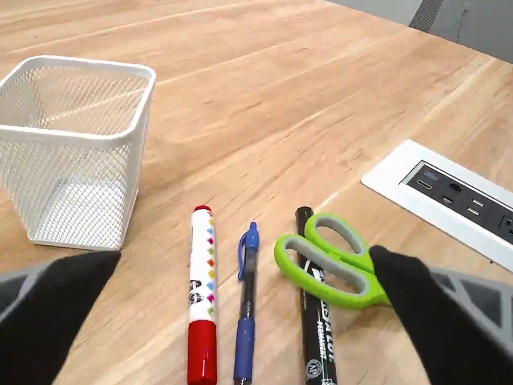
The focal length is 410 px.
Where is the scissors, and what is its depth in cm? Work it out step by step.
Location: (351, 264)
Edge pixels: (304, 228), (356, 309)
Size in the image = √((356 − 304)² + (309 − 228)²) = 96 px
Real size ≈ 6.7 cm
Distance = focal length × real size ÷ size in the image = 410 × 6.7 ÷ 96 = 28.6 cm
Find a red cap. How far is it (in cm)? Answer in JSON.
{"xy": [201, 331], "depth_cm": 23.4}
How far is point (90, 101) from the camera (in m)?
0.30
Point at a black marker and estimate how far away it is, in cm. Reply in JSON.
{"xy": [317, 340], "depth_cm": 23.7}
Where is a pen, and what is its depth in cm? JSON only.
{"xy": [250, 241], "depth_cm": 30.7}
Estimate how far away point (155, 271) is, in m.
0.28
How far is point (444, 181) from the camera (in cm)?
41.4
